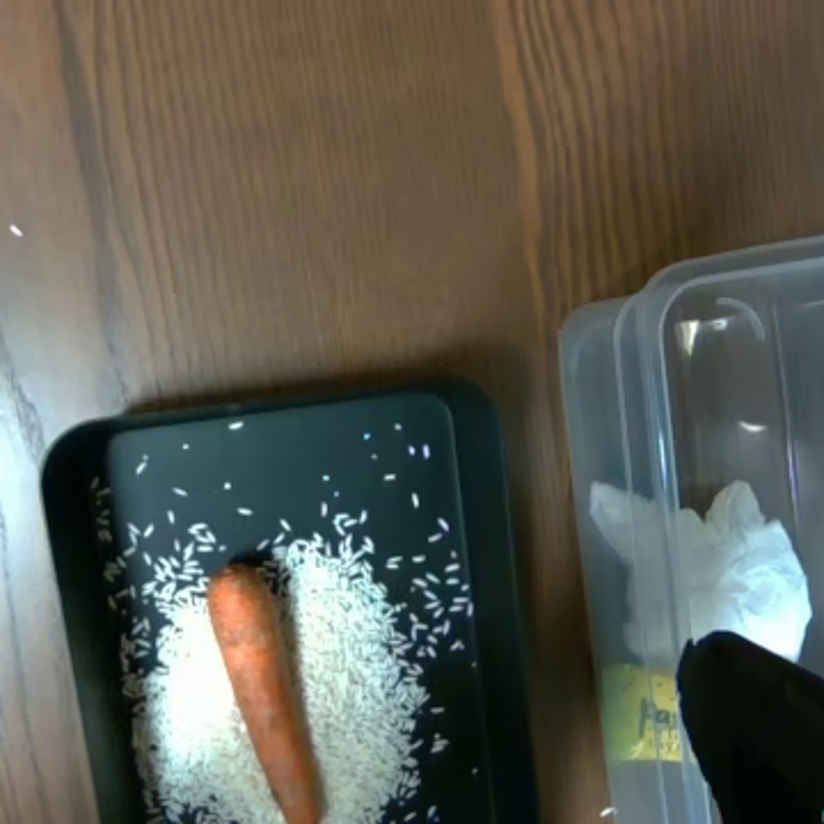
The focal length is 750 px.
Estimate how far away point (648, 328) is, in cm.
27.2
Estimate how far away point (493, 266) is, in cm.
34.4
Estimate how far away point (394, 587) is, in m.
0.351
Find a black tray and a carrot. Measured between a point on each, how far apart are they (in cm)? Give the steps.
Black tray: at (310, 454), depth ≈ 34.0 cm
Carrot: at (243, 614), depth ≈ 31.8 cm
Difference across the image ≈ 7.3 cm
Depth difference = 34.0 − 31.8 = 2.2 cm
Total distance = √(difference across the image² + depth difference²) = √(7.3² + 2.2²) = 7.6 cm
